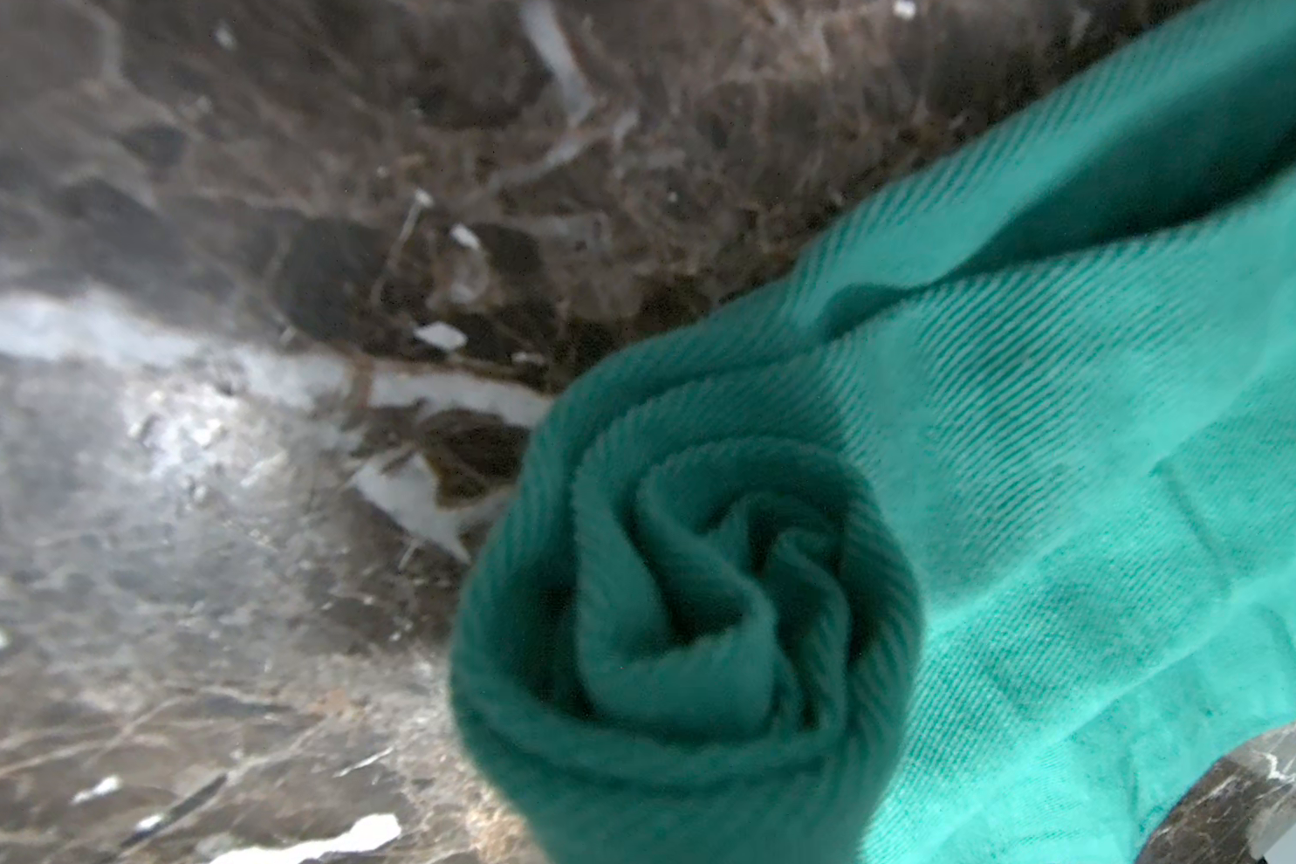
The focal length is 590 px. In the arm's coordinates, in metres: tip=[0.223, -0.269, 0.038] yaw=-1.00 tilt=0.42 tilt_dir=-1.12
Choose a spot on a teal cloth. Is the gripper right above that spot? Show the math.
Teal cloth: at (936, 545)
Spot straight below the gripper: (674, 674)
Offset right in the image ≈ 0.039 m
Offset up in the image ≈ 0.032 m
Image right, in the arm's axes = (cos(yaw), sin(yaw)) = (cos(-1.00), sin(-1.00)) = (0.540, -0.841)
Image up, in the arm's axes = (-sin(yaw), cos(yaw)) = (0.841, 0.540)
Move = offset right × image right + offset up × image up = 0.039 × (0.540, -0.841) + 0.032 × (0.841, 0.540) = (0.048, -0.016) m
Target = tip + move = (0.223, -0.269) + (0.048, -0.016) = (0.271, -0.285) m
Length of the move = √(0.048² + (-0.016)²) = 0.051 m
Lined up (within 0.02 m)? 0.051 ≥ 0.02, so no
